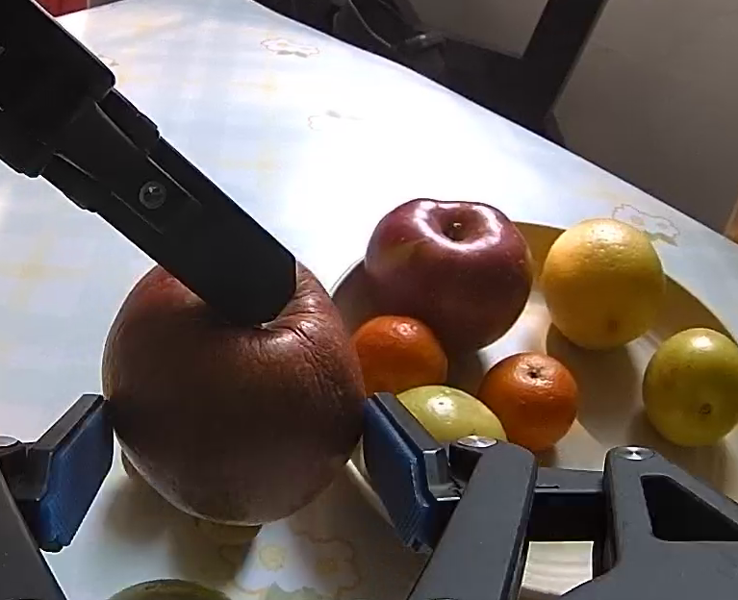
### What is the distance between the camera and the spot at pixel (x=417, y=302)?
Options: 0.075 meters | 0.142 meters | 0.508 meters | 0.268 meters
0.268 meters

### Does the gap between the lens and the spot at pixel (x=188, y=195) exceed 0.07 meters?
Options: No | Yes
Yes

### is the spot at pixel (x=107, y=422) nearer to camera compared to the spot at pixel (x=61, y=361)
Options: Yes | No
Yes

### what's the real distance the spot at pixel (x=530, y=18) to the spot at pixel (x=61, y=361)
Options: 0.684 meters | 2.175 meters | 1.479 meters | 1.006 meters
1.006 meters

### Depth to the spot at pixel (x=55, y=291), please.
Options: 0.138 meters | 0.302 meters | 0.663 meters
0.302 meters

### Find the depth of the spot at pixel (x=530, y=18).
Options: 0.532 meters | 1.071 meters
1.071 meters

### Work out how far the spot at pixel (x=68, y=98) is from the camera's viewpoint.
Options: 0.072 meters | 0.143 meters | 0.101 meters
0.101 meters

